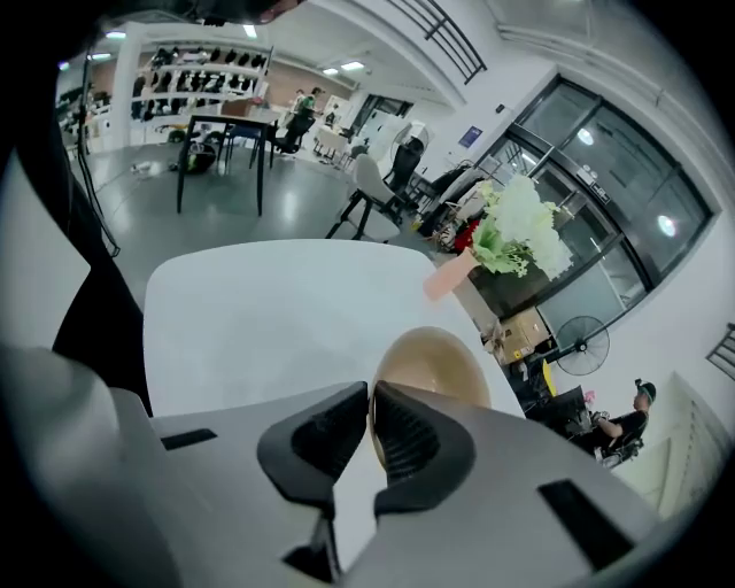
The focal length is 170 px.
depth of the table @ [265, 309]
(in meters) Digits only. 0.18
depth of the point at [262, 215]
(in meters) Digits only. 1.34
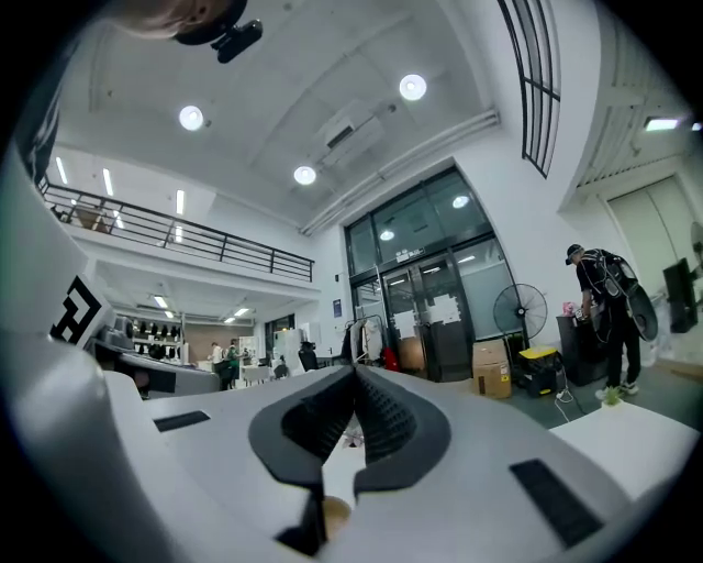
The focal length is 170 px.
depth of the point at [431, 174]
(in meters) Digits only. 3.61
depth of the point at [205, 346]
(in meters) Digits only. 5.56
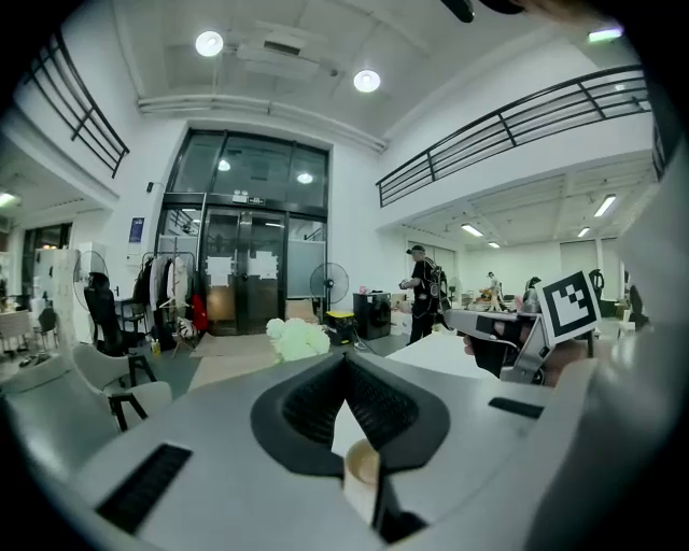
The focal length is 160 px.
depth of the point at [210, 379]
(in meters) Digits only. 1.38
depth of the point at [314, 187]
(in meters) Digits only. 3.84
